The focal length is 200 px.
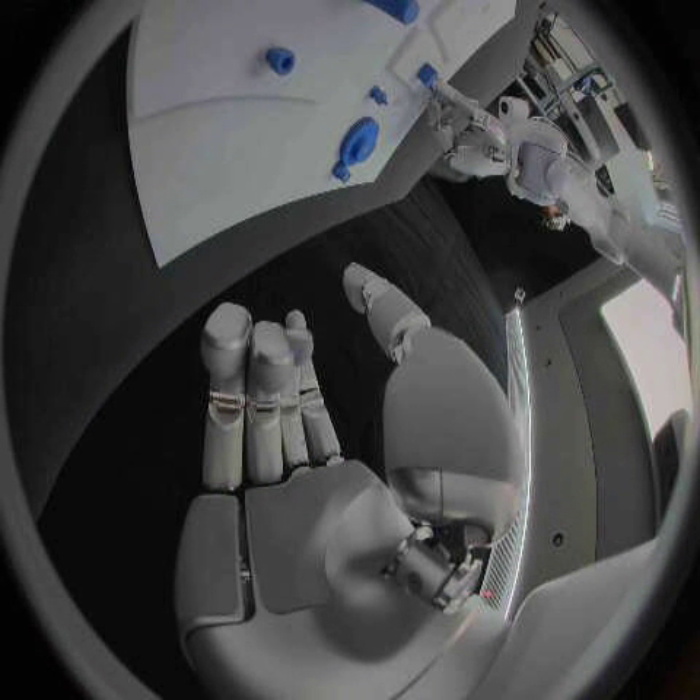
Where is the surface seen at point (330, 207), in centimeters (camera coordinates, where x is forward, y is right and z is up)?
(34.5, -2.7, 21.9)

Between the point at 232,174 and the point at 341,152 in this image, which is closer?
the point at 232,174

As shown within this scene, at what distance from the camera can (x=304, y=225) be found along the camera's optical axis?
0.322 m

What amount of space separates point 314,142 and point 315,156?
0.020 m

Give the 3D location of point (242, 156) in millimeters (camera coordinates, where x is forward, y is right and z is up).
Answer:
(117, -82, 124)

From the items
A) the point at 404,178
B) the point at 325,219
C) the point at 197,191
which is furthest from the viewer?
the point at 404,178

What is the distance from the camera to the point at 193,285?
195mm

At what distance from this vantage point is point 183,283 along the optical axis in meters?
0.176

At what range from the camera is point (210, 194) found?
121 mm

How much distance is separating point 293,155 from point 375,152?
17.6 cm

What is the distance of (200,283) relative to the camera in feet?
0.675

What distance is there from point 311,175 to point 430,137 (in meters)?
0.406

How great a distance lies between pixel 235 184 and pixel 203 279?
11.8cm

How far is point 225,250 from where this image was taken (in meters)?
0.206

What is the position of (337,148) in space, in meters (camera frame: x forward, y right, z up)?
(0.192, -0.008, 0.195)

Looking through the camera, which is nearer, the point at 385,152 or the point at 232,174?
the point at 232,174

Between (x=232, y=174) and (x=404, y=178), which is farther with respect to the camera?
(x=404, y=178)

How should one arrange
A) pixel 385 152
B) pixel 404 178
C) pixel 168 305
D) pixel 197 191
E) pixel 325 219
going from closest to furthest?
1. pixel 197 191
2. pixel 168 305
3. pixel 385 152
4. pixel 325 219
5. pixel 404 178

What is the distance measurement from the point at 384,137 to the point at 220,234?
0.264 m

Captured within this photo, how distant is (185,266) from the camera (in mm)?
164

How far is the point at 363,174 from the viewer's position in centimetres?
30.3

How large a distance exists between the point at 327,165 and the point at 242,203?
11.8 cm

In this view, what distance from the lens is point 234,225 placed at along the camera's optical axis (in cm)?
18.9
